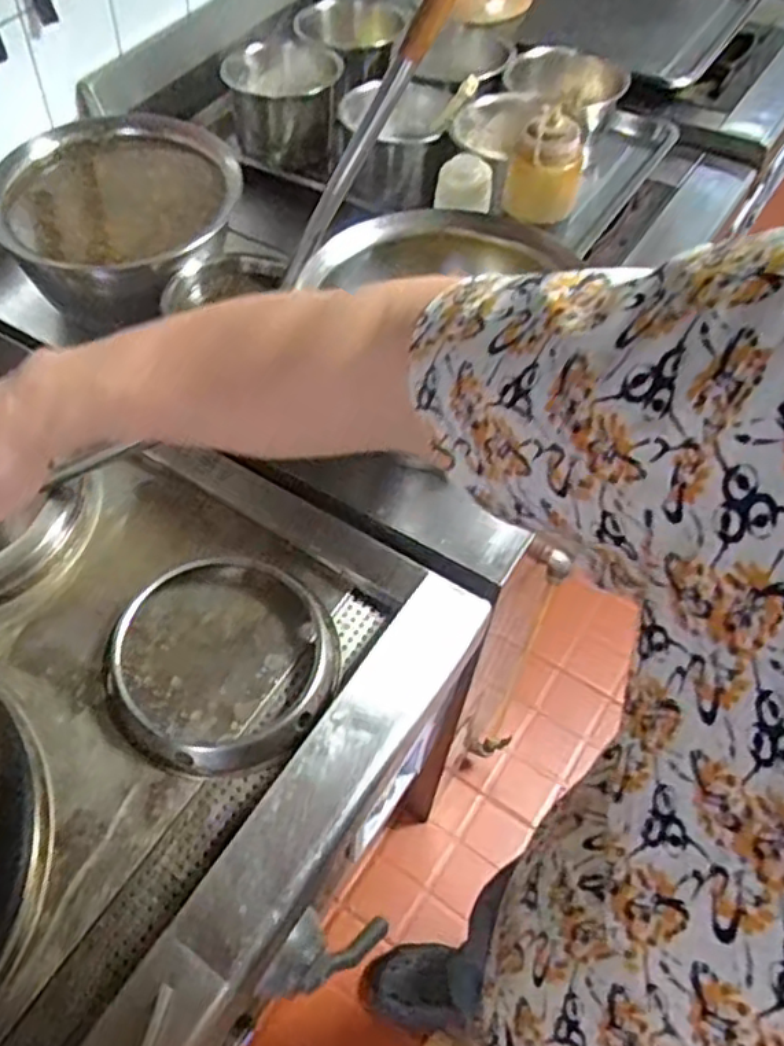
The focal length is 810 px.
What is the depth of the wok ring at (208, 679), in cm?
76.2
